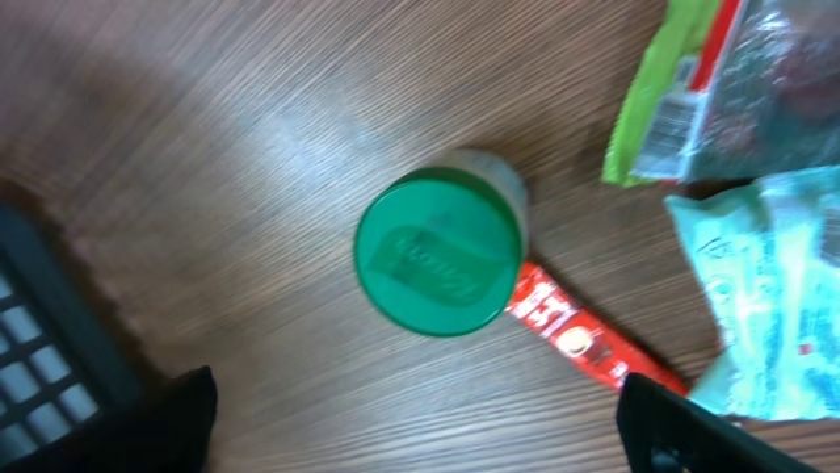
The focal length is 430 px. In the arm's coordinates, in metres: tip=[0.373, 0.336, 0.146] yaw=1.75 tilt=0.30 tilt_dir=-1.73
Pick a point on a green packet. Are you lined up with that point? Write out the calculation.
Green packet: pixel (677, 41)
Going straight down, the gripper lands at: (471, 268)
Gap right in the image ≈ 0.072 m
Gap up in the image ≈ 0.083 m
Image right, in the arm's axes = (cos(yaw), sin(yaw)) = (cos(1.75), sin(1.75)) = (-0.178, 0.984)
Image up, in the arm's axes = (-sin(yaw), cos(yaw)) = (-0.984, -0.178)
Move = gap right × image right + gap up × image up = 0.072 × (-0.178, 0.984) + 0.083 × (-0.984, -0.178) = (-0.094, 0.056) m
Target = tip + move = (0.373, 0.336) + (-0.094, 0.056) = (0.279, 0.392) m
Distance to move = √((-0.094)² + 0.056²) = 0.109 m
Lined up (within 0.02 m)? 0.109 ≥ 0.02, so no
